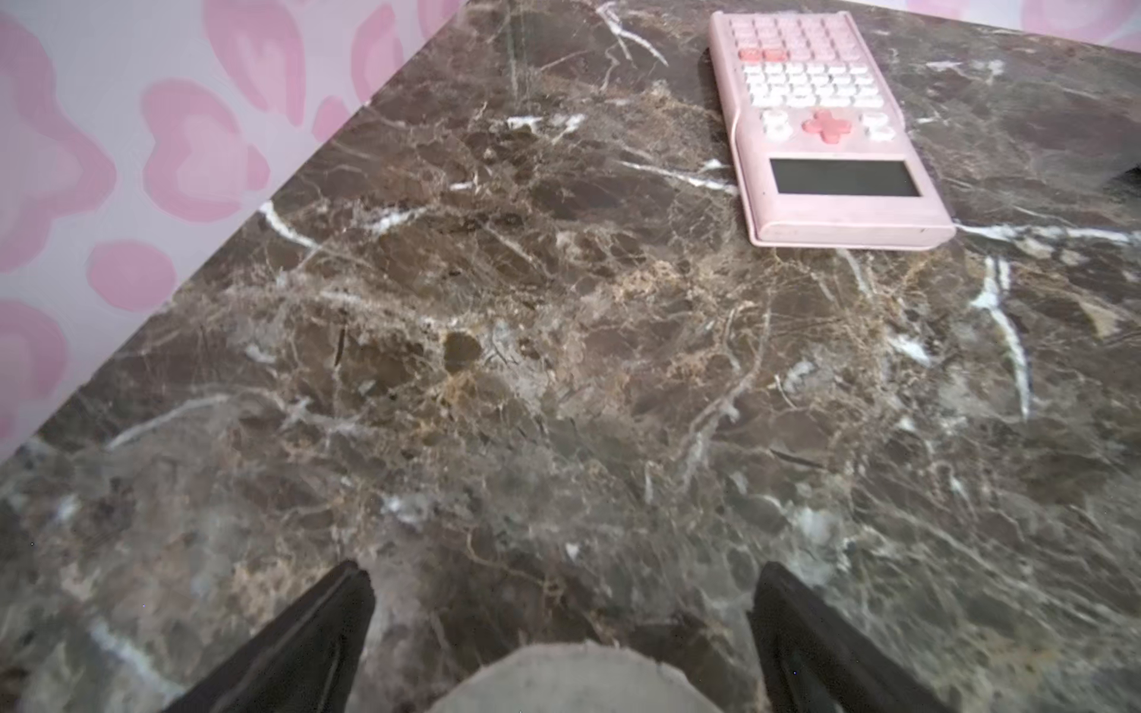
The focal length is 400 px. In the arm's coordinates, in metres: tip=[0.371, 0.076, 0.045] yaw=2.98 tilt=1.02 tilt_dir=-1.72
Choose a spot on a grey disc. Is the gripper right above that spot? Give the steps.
Grey disc: at (574, 679)
Spot straight below the gripper: (563, 588)
Offset right in the image ≈ 0.003 m
Offset up in the image ≈ -0.021 m
Image right, in the arm's axes = (cos(yaw), sin(yaw)) = (cos(2.98), sin(2.98)) = (-0.987, 0.161)
Image up, in the arm's axes = (-sin(yaw), cos(yaw)) = (-0.161, -0.987)
Move = offset right * image right + offset up * image up = 0.003 * (-0.987, 0.161) + (-0.021) * (-0.161, -0.987) = (0.000, 0.021) m
Target = tip + move = (0.371, 0.076) + (0.000, 0.021) = (0.371, 0.097) m
Length of the move = sqrt(0.000^2 + 0.021^2) = 0.021 m
Lined up (within 0.02 m)? 0.021 >= 0.02, so no
